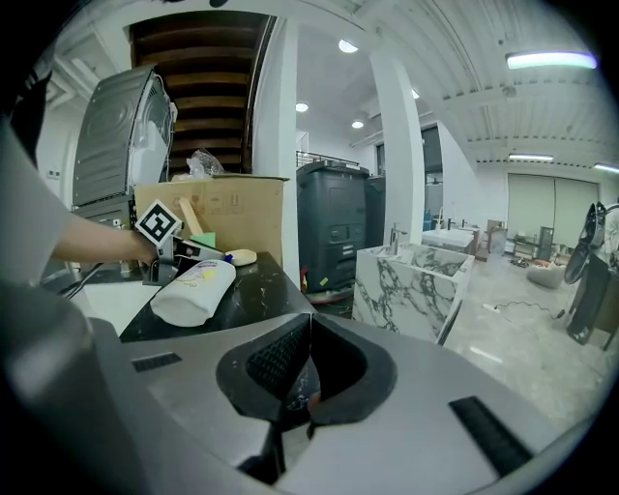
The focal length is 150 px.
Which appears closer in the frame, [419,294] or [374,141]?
[419,294]

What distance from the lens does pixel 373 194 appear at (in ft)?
4.14

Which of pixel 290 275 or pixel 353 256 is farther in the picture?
pixel 353 256

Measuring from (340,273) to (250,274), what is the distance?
841 mm

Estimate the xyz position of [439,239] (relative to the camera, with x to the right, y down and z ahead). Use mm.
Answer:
(1230, -31, 1142)

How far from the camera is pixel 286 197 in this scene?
71.4 centimetres

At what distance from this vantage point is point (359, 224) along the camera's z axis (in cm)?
109.7

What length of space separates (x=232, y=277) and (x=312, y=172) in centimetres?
86.1

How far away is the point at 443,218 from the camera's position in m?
3.89

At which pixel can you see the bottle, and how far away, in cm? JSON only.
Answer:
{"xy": [193, 288], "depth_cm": 15.9}

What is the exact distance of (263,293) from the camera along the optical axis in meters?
0.25

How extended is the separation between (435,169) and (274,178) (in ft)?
21.11

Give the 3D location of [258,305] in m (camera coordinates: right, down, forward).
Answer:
(-0.084, 0.102, 0.216)

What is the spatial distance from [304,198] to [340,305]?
32.93 inches

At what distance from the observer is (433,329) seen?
377mm

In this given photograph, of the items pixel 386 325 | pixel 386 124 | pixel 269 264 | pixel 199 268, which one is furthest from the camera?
pixel 386 124

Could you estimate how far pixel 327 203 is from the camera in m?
0.95

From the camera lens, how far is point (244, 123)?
56.16 inches
